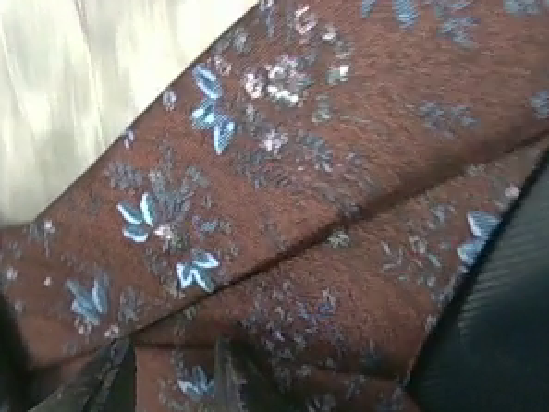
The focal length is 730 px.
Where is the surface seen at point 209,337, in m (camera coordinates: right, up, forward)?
(-0.013, -0.027, 0.148)

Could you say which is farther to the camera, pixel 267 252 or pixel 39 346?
pixel 39 346

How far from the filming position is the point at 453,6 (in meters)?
0.09

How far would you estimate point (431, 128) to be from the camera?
3.94 inches

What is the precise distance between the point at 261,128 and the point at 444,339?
0.04 meters

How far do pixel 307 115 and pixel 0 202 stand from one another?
12.0cm

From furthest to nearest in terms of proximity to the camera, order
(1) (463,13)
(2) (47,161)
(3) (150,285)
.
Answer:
(2) (47,161)
(3) (150,285)
(1) (463,13)

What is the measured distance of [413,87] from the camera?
0.10 meters

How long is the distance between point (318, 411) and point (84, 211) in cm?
6.7

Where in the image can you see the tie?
[335, 178]

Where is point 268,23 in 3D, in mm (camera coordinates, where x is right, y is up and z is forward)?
(-1, 27, 112)

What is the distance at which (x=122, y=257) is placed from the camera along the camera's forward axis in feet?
0.50

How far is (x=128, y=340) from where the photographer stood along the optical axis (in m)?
0.15

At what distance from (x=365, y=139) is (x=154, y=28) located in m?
0.05

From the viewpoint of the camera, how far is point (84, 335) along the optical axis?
17.2cm

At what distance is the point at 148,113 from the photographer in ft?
0.44

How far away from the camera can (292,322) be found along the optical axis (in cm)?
13.1

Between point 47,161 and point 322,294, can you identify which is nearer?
point 322,294
